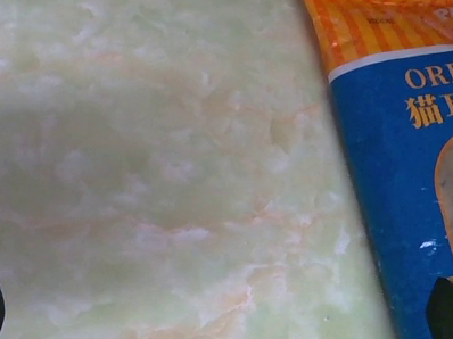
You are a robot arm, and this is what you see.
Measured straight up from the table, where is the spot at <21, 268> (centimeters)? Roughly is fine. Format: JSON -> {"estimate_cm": 0}
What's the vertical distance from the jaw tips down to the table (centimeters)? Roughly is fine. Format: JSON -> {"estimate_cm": 11}
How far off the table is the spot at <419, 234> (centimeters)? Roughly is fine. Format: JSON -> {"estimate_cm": 3}
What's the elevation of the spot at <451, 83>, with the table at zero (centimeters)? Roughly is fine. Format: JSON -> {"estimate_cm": 5}
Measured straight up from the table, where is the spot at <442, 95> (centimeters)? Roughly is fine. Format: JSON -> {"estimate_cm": 4}
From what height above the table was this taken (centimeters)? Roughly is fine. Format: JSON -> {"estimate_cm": 20}
